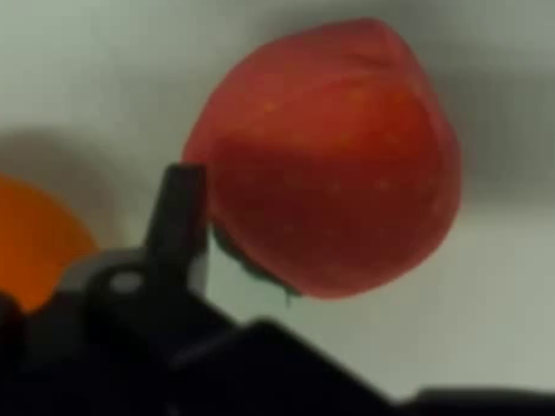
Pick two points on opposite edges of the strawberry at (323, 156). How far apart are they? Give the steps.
Actual span ≈ 5.1 cm
Edge pixels: (270, 42), (383, 285)
Span in the image = √((383 − 270)² + (285 − 42)²) = 268 px
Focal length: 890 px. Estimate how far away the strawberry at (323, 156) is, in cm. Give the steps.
Depth = focal length × actual span ÷ span in the image = 890 × 5.1 ÷ 268 = 16.9 cm
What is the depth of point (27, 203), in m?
0.187
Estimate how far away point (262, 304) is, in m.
0.207
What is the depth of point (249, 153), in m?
0.163
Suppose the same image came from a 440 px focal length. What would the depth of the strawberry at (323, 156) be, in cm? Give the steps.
Depth = focal length × actual span ÷ span in the image = 440 × 5.1 ÷ 268 = 8.4 cm
